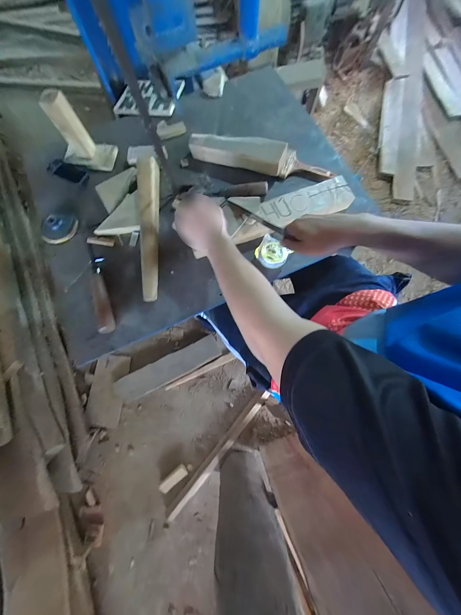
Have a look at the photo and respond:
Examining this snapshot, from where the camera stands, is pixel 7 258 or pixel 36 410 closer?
pixel 36 410

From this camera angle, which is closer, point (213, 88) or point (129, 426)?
point (213, 88)

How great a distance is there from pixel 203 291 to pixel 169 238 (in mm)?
156

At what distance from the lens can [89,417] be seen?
1081 millimetres

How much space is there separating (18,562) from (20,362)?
77.9 centimetres

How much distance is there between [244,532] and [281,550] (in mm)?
124

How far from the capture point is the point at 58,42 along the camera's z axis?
166.3cm

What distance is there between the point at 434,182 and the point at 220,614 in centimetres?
219.8

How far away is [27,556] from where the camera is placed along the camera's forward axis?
89.6 centimetres

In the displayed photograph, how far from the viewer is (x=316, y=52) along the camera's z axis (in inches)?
45.21

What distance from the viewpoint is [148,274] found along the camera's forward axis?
0.509 metres

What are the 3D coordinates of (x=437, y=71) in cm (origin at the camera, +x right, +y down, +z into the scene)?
(142.6, -162.7, 153.5)

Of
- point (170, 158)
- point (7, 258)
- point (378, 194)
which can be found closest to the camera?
point (170, 158)

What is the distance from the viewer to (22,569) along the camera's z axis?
87.7cm

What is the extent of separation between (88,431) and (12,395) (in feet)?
1.154

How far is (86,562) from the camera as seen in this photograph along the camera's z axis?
0.927 meters

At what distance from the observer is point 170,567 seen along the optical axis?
35.87 inches

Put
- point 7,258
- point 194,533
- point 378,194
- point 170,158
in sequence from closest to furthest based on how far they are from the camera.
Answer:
point 170,158 → point 194,533 → point 7,258 → point 378,194

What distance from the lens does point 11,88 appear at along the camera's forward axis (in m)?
1.532

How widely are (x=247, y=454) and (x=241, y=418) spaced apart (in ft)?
0.493

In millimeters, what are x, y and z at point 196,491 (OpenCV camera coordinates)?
(-152, 825, 998)

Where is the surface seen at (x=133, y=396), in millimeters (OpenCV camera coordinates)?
(-486, 446, 1120)

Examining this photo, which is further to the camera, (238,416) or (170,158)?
(238,416)
